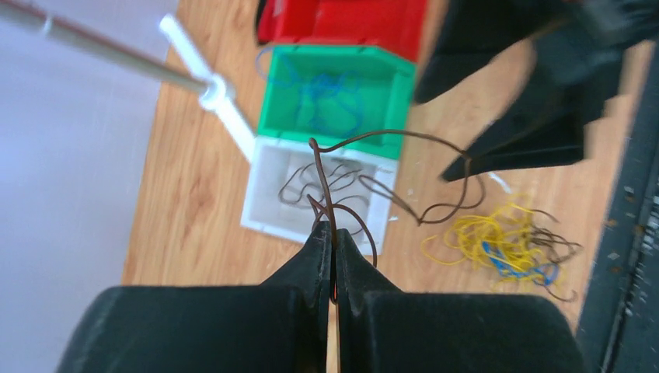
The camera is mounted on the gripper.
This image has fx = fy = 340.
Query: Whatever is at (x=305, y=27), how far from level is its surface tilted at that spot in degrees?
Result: 87 deg
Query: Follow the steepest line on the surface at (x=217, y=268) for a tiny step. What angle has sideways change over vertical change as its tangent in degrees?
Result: 90 deg
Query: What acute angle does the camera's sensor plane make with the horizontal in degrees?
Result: 22 deg
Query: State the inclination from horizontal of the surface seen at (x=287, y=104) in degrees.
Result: 88 deg
